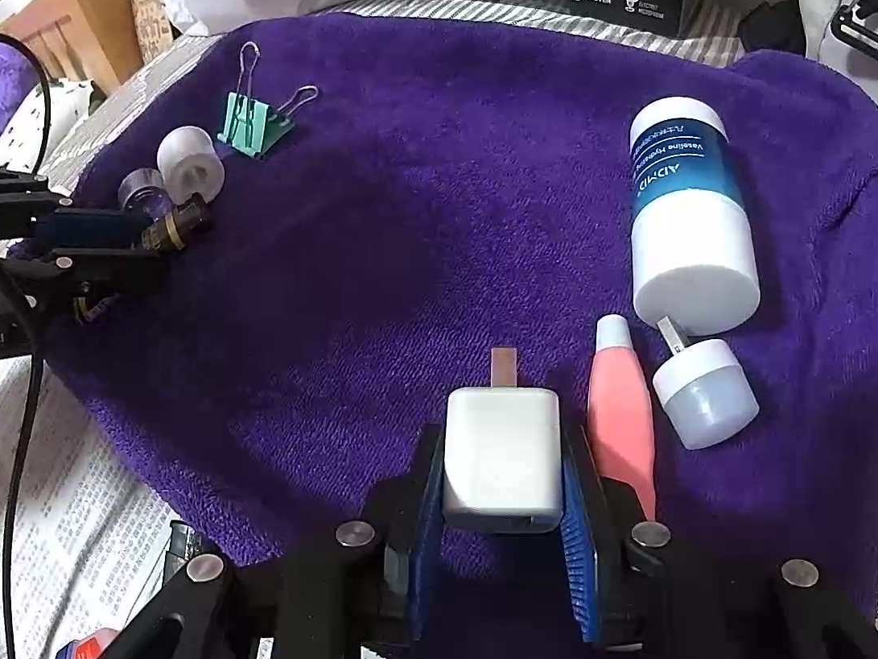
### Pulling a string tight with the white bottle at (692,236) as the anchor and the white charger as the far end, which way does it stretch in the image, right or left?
Left.

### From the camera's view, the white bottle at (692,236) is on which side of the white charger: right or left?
Right.

